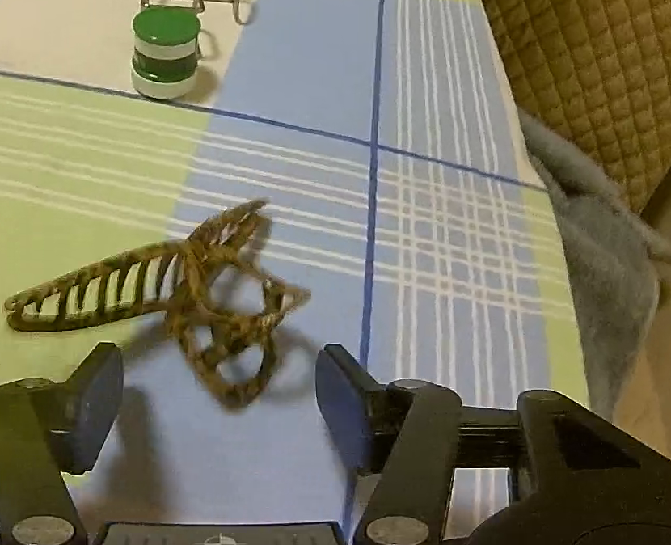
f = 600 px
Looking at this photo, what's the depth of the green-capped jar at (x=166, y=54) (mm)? approximately 241mm
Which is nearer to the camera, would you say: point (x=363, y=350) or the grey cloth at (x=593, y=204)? point (x=363, y=350)
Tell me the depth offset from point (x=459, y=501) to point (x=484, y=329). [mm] approximately 51mm
